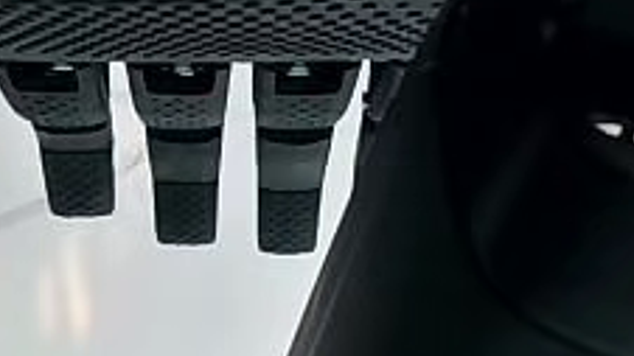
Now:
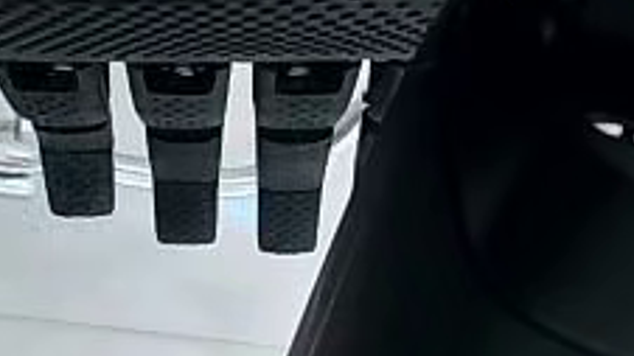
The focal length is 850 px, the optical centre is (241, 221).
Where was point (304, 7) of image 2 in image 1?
on the gripper
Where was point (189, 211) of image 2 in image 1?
on the gripper
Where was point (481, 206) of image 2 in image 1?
on the gripper
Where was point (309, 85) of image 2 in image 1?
on the gripper
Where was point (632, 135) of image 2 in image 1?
on the gripper
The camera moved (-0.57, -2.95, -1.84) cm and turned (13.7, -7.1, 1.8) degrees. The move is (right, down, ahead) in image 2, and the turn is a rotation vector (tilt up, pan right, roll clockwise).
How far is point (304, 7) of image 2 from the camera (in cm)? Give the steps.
In image 1: it moves with the camera, so can't triangulate
Estimated depth ≈ 8.2 cm
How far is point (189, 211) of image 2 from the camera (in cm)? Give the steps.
In image 1: it moves with the camera, so can't triangulate
Estimated depth ≈ 19.8 cm
